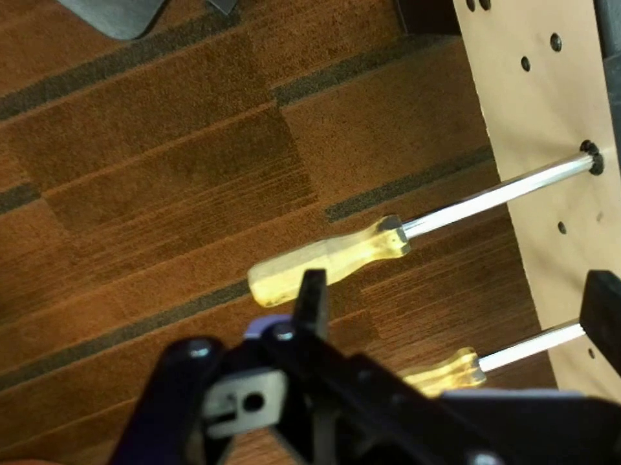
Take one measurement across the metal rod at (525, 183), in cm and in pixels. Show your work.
Physical size ≈ 16.3 cm
Edges: (403, 231), (593, 157)
Size in pixels = √((593 − 403)² + (231 − 157)²) = 204 px
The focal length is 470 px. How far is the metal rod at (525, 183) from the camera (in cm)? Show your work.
Distance from the camera = focal length × physical size / size in pixels = 470 × 16.3 / 204 = 37.6 cm
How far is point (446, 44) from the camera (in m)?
1.112
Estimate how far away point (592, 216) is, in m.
0.415
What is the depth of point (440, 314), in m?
1.383
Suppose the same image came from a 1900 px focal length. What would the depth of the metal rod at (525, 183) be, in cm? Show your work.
Distance from the camera = focal length × physical size / size in pixels = 1900 × 16.3 / 204 = 151.8 cm
